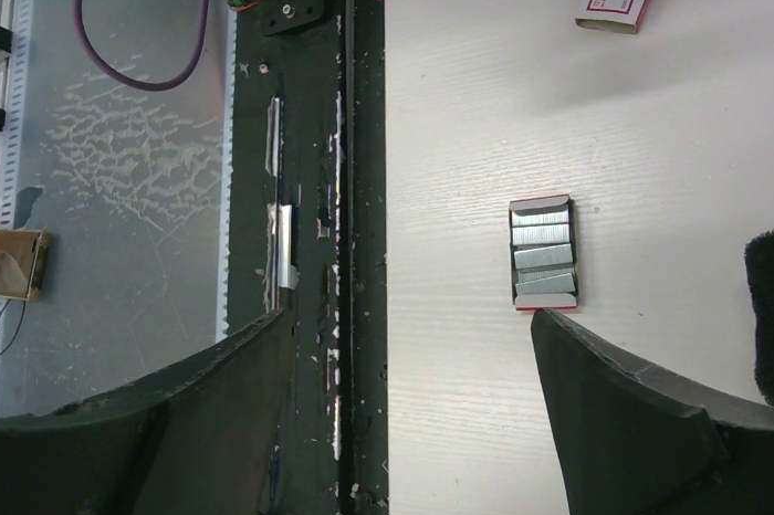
1. how far is the hand from the small box at pixel (596, 18) at the finger tips
Give it in centimetres. Round it.
27 cm.
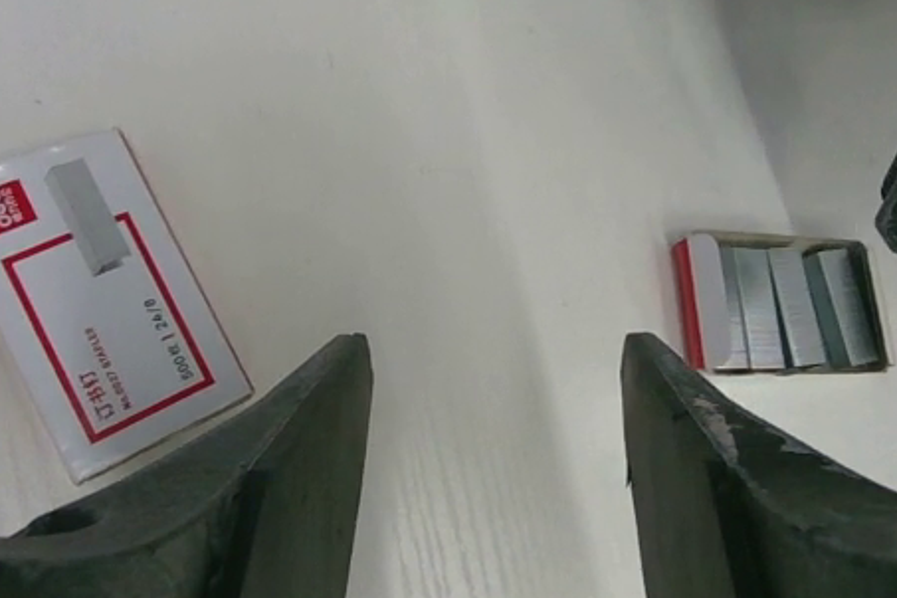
2. how far is the hand from the white-and-red box at pixel (70, 252) at the finger tips
Give it in centimetres. Round it.
10 cm.
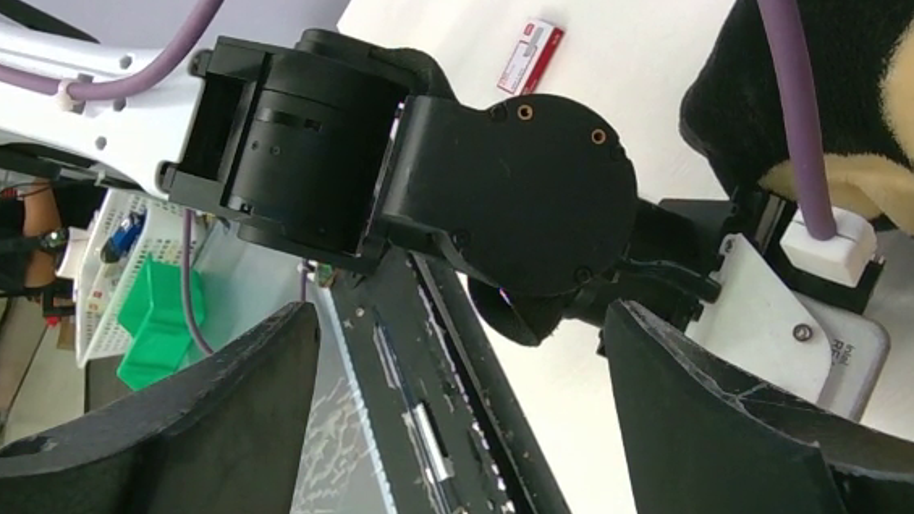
3. how far is the hand from the white-and-red box at pixel (539, 37) at the finger tips
Give it in centimetres. Round it.
45 cm.
